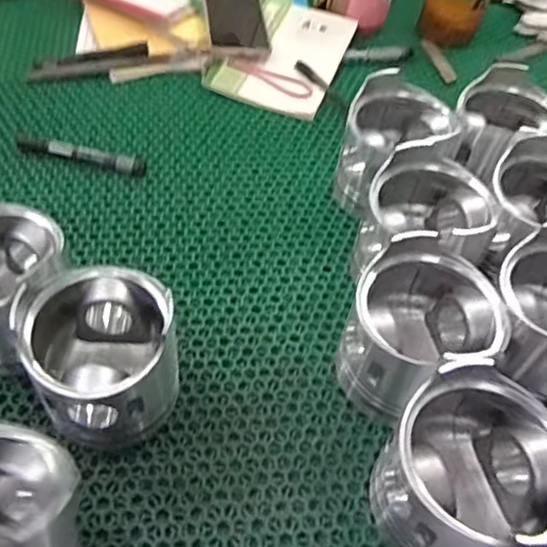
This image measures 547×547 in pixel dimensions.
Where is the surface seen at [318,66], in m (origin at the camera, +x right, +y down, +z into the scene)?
(0.054, -0.255, 0.719)

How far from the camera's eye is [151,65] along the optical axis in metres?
0.705

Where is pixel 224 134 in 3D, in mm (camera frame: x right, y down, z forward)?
(-56, -158, 656)

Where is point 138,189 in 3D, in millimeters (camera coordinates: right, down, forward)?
(-139, -86, 587)

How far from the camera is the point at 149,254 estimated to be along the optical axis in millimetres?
541

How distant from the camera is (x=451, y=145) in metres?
0.527

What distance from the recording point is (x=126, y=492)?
409 millimetres

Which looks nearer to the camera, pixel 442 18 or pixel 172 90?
pixel 172 90

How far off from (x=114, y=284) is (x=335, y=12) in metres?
0.549

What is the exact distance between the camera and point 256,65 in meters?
0.711

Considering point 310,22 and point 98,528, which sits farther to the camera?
point 310,22

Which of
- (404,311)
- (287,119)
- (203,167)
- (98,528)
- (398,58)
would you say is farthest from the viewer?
(398,58)

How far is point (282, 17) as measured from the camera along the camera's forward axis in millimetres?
766

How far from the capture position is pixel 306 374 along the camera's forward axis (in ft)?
1.574

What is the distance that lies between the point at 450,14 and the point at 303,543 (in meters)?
0.672

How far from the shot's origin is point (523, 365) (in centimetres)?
45.8

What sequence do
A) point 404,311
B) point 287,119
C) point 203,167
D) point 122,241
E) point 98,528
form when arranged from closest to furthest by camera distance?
point 98,528 < point 404,311 < point 122,241 < point 203,167 < point 287,119

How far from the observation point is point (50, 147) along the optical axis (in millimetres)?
594

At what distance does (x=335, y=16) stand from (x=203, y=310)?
488 mm

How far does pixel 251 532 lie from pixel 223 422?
0.080 meters

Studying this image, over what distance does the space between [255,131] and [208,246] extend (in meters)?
0.180

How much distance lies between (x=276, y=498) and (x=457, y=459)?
0.127 meters

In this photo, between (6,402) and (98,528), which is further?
(6,402)
